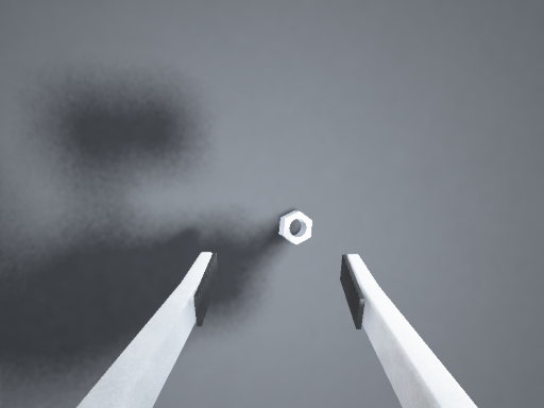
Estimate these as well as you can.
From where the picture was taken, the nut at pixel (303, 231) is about 0.203 m away.
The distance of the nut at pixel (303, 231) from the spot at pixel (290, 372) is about 0.101 m.
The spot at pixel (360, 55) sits 0.220 m from the camera.
